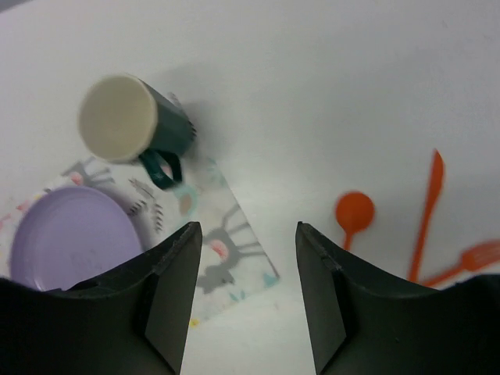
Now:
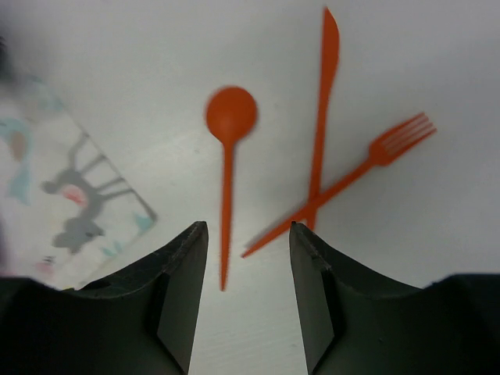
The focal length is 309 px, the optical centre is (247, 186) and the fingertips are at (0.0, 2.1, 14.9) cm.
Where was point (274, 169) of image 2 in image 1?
[382, 258]
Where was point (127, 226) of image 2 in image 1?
[255, 280]
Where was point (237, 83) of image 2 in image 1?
[361, 191]
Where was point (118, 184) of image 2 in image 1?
[254, 247]
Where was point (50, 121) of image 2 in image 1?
[214, 191]
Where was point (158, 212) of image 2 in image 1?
[281, 274]
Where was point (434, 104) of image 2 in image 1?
out of view
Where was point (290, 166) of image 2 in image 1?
[394, 257]
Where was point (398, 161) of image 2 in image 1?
[484, 270]
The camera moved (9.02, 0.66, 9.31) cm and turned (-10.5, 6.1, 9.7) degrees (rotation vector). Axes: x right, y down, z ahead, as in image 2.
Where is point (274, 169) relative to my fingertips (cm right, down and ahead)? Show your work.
Same point in image 1: (382, 258)
Lens distortion: small
With the camera's turn undone = (382, 258) rotated by (10.5, -6.1, -9.7) degrees = (347, 179)
Parallax in x = 347 − 274 = 73 px
Pixels from centre = 347 − 247 = 100 px
Depth = (focal length × move right − pixels from centre × move ahead) / parallax = (309 × 9.02 − 100 × 9.31) / 73 = (2787.18 − 931) / 73 = 1856.18 / 73 = 25.4 cm
Right of the camera = (x − centre x) × depth / focal length = (274 − 247) × 25.4 / 309 = 2.2 cm
Down from the camera = (y − centre y) × depth / focal length = (169 − 186) × 25.4 / 309 = -1.4 cm
Offset = (right, down, depth) − fingertips = (2.2, -1.4, 25.4) − (0.0, 2.1, 14.9) = (2.2, -3.5, 10.5) cm
If I closed now, would that point be between the fingertips? no
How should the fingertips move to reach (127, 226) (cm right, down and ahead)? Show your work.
Same point in image 1: (255, 280)
Lens distortion: small
With the camera's turn undone = (255, 280) rotated by (10.5, -6.1, -9.7) degrees = (233, 221)
Parallax in x = 233 − 127 = 106 px
Pixels from centre = 233 − 247 = -14 px
Depth = (focal length × move right − pixels from centre × move ahead) / parallax = (309 × 9.02 − (-14) × 9.31) / 106 = (2787.18 − (-130.34)) / 106 = 2917.52 / 106 = 27.5 cm
Right of the camera = (x − centre x) × depth / focal length = (127 − 247) × 27.5 / 309 = -10.7 cm
Down from the camera = (y − centre y) × depth / focal length = (226 − 186) × 27.5 / 309 = 3.6 cm
Offset = (right, down, depth) − fingertips = (-10.7, 3.6, 27.5) − (0.0, 2.1, 14.9) = (-10.7, 1.5, 12.6) cm
If I closed now, would that point be between the fingertips? no
